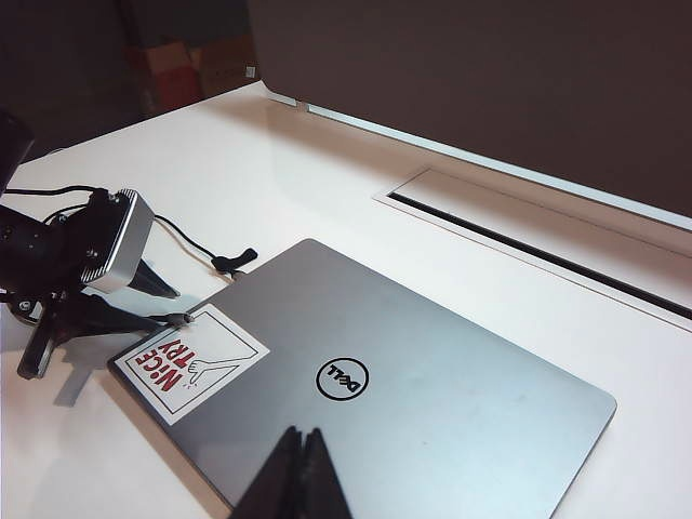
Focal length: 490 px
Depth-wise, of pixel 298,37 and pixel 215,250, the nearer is pixel 215,250.
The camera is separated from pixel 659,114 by 0.476m.
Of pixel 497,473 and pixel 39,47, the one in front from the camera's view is pixel 497,473.
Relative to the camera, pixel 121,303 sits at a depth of 0.485m.
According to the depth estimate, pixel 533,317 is 0.441m from the camera.
